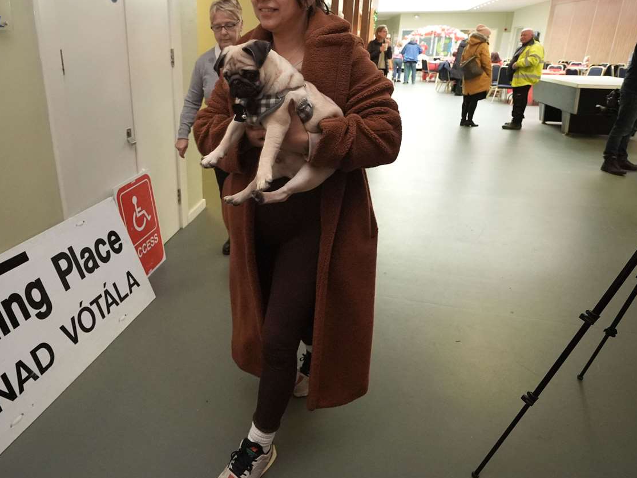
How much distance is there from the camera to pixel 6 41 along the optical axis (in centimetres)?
168

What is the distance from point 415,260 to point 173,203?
1771 millimetres

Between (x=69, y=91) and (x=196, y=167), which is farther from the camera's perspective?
(x=196, y=167)

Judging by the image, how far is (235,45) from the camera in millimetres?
1035

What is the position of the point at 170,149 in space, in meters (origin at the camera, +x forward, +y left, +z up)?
(3.26, 1.07, 0.65)

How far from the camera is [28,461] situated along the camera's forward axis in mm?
1493

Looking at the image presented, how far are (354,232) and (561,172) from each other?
4930mm

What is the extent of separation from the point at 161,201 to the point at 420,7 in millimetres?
26757

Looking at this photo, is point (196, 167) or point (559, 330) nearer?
point (559, 330)

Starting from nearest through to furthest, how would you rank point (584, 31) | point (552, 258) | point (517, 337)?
point (517, 337) → point (552, 258) → point (584, 31)

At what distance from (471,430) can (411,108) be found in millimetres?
9894

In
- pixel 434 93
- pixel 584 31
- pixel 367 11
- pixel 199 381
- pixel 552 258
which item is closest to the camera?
pixel 199 381

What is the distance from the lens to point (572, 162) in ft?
19.6

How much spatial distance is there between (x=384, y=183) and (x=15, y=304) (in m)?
3.94

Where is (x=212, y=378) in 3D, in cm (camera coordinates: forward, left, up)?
(195, 45, -59)

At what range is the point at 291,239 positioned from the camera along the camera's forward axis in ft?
4.38

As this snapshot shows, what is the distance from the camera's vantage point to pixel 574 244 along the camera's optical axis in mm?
3553

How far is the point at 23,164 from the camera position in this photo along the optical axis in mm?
1835

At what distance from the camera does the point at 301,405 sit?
1.88m

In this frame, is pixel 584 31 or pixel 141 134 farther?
pixel 584 31

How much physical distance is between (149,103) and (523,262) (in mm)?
2630

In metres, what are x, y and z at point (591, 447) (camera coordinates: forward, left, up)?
(1.77, -0.94, -0.73)

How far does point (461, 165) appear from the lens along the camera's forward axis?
224 inches
